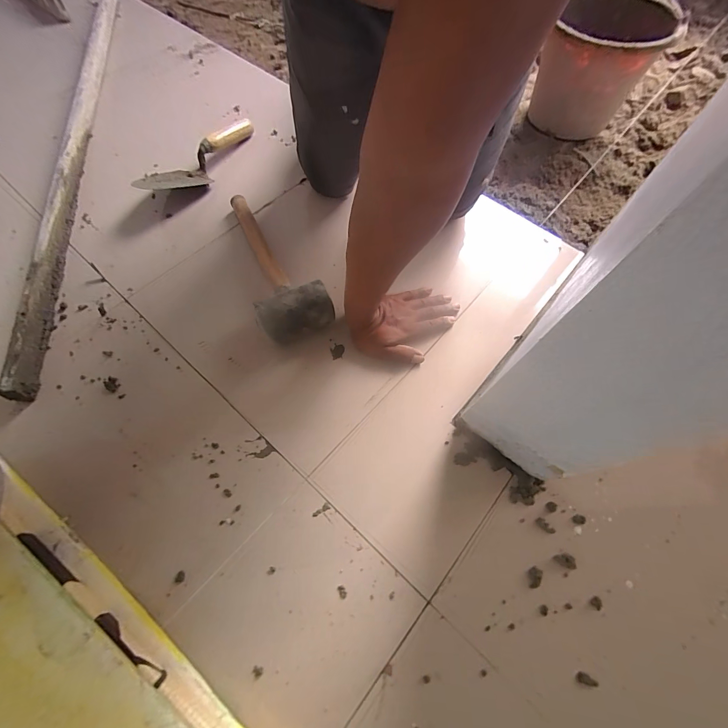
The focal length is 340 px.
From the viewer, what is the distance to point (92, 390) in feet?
1.53

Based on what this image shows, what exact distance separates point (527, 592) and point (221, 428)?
0.42 m

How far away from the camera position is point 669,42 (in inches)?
24.23

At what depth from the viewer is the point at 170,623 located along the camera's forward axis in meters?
0.36

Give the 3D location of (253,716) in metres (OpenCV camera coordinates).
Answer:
(-0.108, 0.344, 0.331)

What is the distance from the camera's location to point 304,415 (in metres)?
0.46

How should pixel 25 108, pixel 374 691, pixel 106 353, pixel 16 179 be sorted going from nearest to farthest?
pixel 374 691 → pixel 106 353 → pixel 16 179 → pixel 25 108

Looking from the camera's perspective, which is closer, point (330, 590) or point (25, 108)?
point (330, 590)

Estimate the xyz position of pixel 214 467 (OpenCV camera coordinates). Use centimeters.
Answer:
(-18.9, 13.1, 42.8)

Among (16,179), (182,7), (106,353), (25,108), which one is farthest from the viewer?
(182,7)

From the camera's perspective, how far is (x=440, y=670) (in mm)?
351

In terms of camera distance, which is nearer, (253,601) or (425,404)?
(253,601)

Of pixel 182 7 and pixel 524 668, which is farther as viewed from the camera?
pixel 182 7

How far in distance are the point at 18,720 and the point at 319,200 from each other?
0.75 m

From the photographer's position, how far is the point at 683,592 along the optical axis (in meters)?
0.39

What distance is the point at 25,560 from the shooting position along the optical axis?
34.2cm

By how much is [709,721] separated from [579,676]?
13.0 cm

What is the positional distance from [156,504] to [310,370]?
0.819 ft

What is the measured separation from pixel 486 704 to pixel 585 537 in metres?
0.21

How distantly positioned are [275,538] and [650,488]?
47.2 cm

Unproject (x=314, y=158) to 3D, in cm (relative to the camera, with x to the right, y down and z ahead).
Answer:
(-8.3, -34.2, 56.3)

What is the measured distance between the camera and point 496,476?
43.5cm

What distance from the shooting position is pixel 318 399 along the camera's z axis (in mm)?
476
